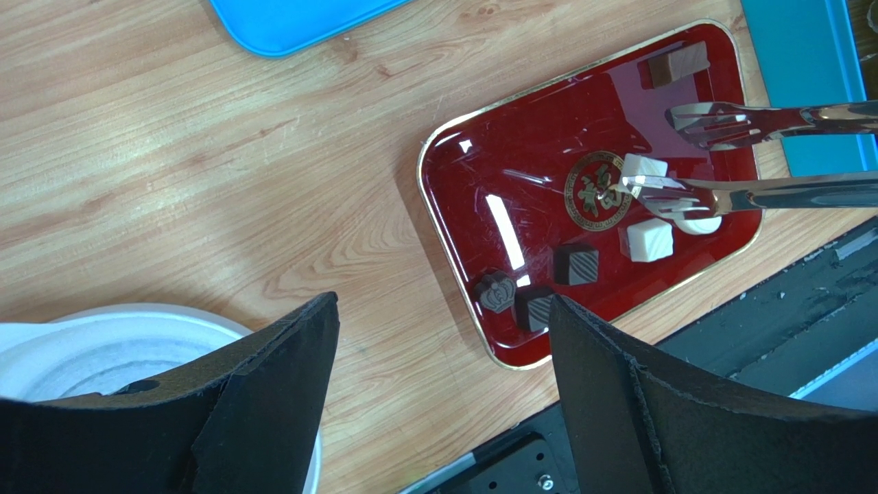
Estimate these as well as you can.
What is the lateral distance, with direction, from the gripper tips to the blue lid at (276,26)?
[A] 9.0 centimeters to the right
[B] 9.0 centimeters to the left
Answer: B
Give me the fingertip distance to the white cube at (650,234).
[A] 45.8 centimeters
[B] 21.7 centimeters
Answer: B
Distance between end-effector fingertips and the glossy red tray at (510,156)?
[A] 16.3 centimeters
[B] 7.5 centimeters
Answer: A
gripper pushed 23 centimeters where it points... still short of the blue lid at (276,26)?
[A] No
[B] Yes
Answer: A
